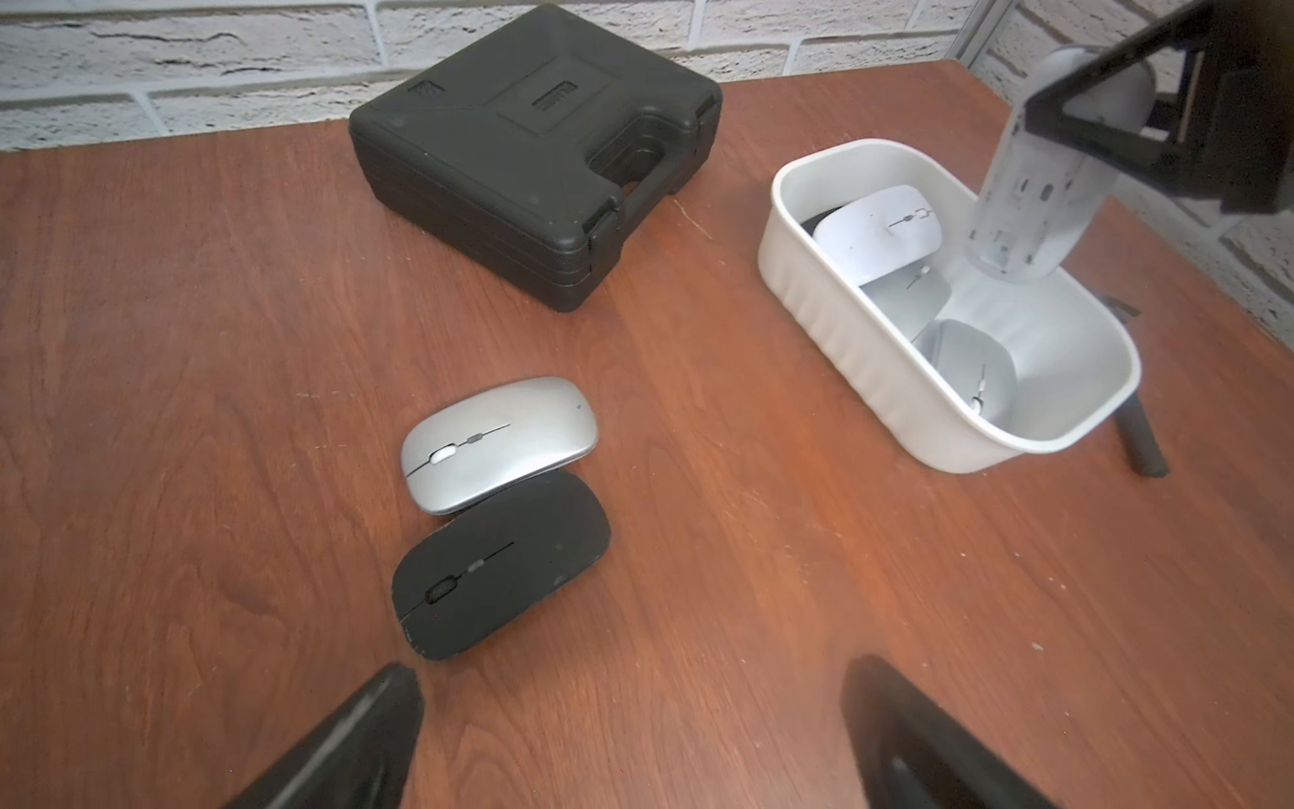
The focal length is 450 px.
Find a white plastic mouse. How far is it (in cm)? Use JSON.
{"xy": [883, 231], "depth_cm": 33.8}
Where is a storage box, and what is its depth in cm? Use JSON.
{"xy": [528, 147], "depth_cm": 30.7}
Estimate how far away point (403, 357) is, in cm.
29.8
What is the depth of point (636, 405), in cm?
30.4
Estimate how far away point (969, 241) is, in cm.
29.8
